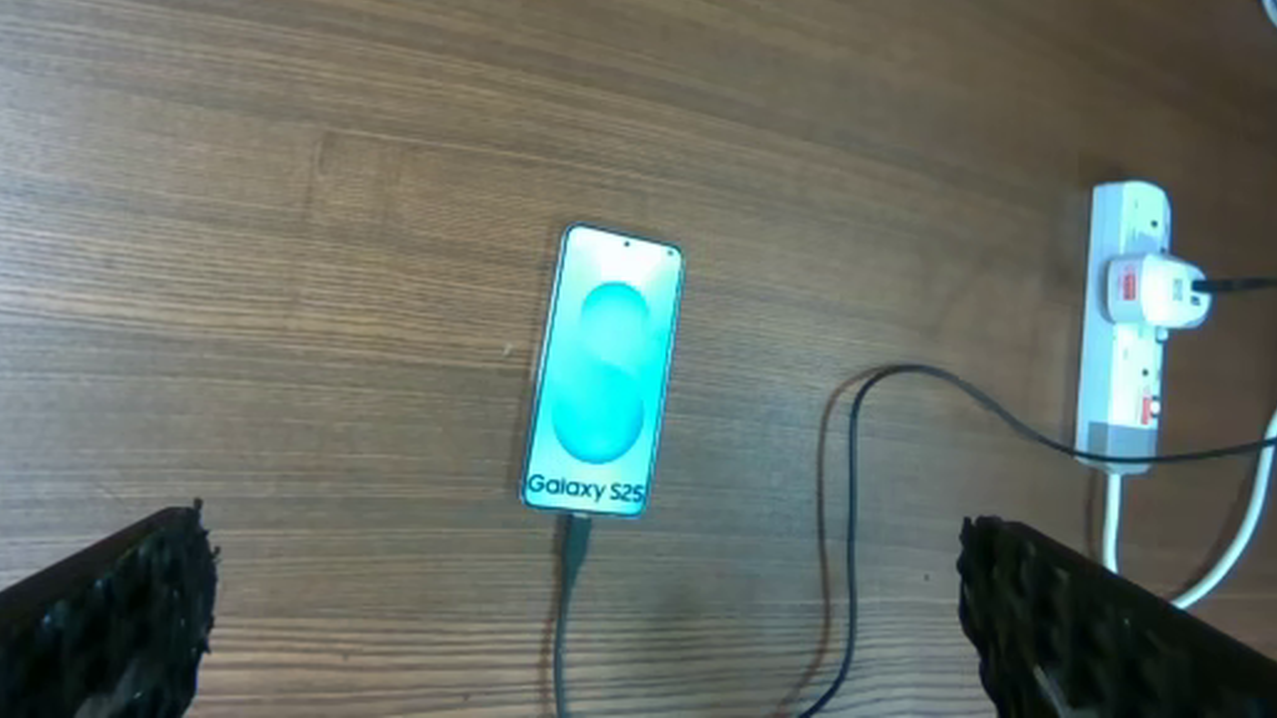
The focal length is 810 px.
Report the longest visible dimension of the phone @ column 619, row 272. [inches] 5.7
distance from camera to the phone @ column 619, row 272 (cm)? 42.5
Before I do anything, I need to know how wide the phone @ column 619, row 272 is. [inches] 2.7
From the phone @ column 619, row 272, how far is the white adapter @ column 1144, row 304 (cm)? 36.6
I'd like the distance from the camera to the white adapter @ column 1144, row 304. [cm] 52.9
